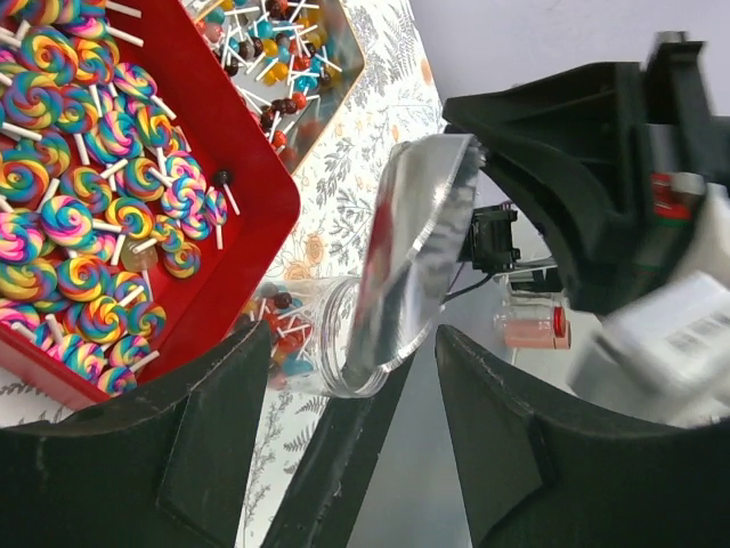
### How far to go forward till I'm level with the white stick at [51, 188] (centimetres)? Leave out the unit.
9.8

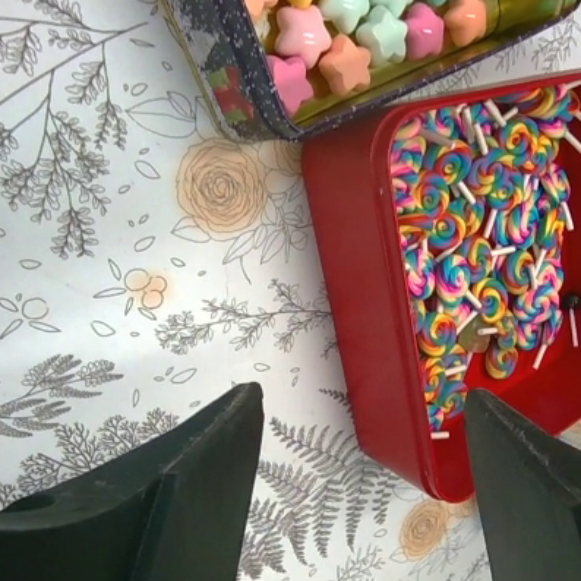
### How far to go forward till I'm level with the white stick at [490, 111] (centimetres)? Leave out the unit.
19.5

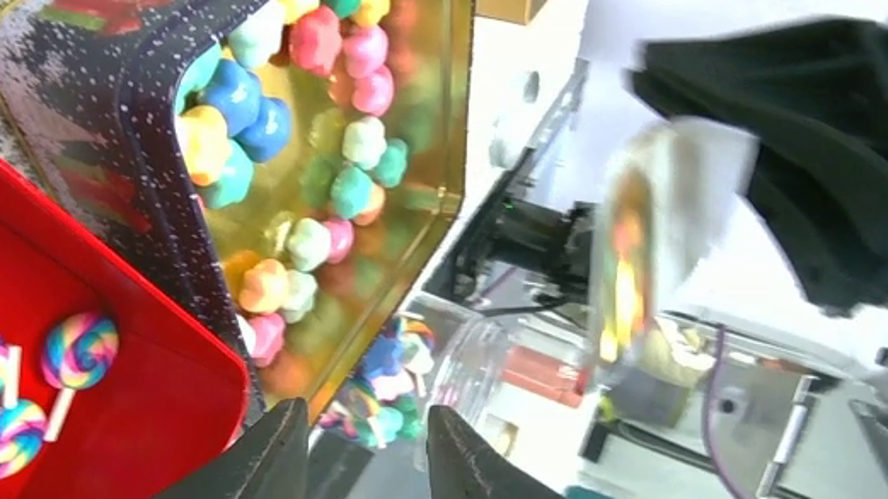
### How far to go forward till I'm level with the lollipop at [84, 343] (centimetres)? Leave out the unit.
4.5

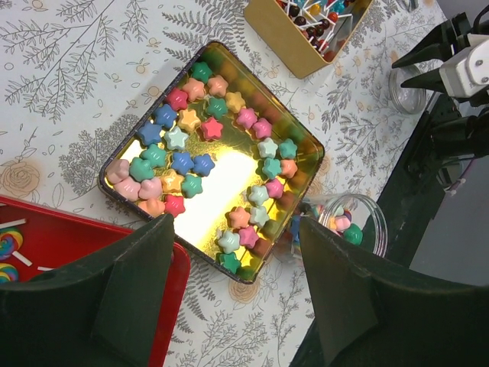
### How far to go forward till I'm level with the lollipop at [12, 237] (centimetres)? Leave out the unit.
3.5

